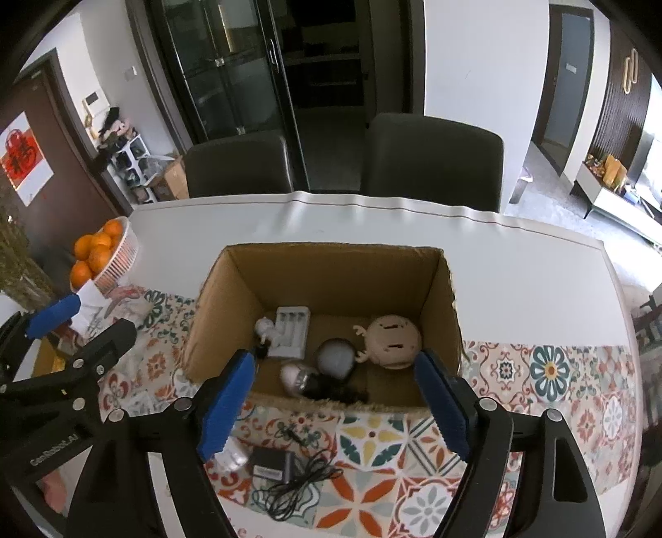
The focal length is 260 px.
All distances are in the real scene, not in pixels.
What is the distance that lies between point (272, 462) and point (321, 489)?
0.237ft

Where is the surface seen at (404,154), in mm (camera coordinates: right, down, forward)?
(179, -339, 582)

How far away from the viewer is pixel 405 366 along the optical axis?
28.2 cm

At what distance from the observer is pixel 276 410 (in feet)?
1.00

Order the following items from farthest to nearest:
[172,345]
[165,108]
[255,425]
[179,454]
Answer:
1. [165,108]
2. [172,345]
3. [255,425]
4. [179,454]

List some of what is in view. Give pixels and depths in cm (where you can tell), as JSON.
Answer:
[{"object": "grey ball", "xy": [335, 358], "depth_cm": 30.3}, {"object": "black power adapter", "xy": [271, 459], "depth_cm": 24.3}, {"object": "open cardboard box", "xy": [331, 250], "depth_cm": 24.8}, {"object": "tangled cable", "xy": [298, 484]}, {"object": "white battery charger", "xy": [292, 331], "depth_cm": 33.9}]

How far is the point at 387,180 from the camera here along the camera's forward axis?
0.64 metres

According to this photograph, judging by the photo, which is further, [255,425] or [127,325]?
[255,425]

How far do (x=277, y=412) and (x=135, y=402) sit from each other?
0.926 feet

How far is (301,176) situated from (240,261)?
4.900 ft

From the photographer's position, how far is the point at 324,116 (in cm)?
256.9

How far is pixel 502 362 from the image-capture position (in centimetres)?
29.8

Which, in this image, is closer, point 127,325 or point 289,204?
point 127,325

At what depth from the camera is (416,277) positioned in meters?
0.26

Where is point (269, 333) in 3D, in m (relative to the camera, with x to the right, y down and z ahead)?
(-0.087, 0.065, 0.328)

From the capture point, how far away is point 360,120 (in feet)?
7.91

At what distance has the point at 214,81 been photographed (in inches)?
41.01

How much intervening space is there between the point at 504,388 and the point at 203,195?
0.85 meters
